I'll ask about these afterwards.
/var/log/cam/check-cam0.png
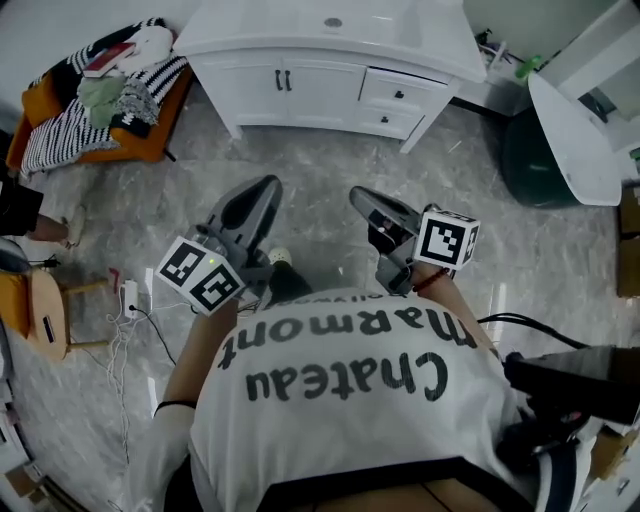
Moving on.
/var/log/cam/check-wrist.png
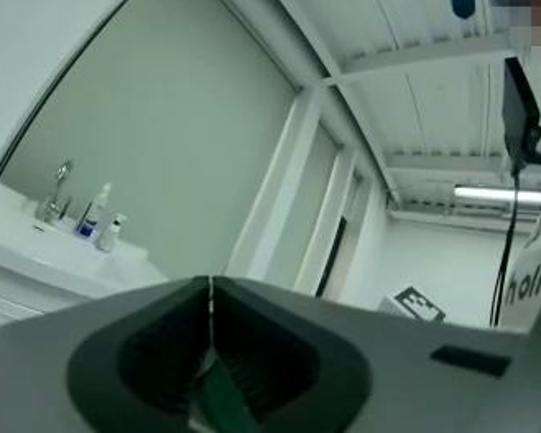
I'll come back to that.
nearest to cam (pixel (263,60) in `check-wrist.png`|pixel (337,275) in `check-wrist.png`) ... pixel (263,60) in `check-wrist.png`
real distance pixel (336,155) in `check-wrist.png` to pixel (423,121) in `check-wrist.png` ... 1.02 meters
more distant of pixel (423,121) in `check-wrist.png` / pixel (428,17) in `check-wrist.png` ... pixel (423,121) in `check-wrist.png`
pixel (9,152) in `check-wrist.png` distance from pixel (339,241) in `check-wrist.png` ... 3.26 meters
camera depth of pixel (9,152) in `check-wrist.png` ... 0.67 meters
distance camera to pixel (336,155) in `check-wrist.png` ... 2.80 meters
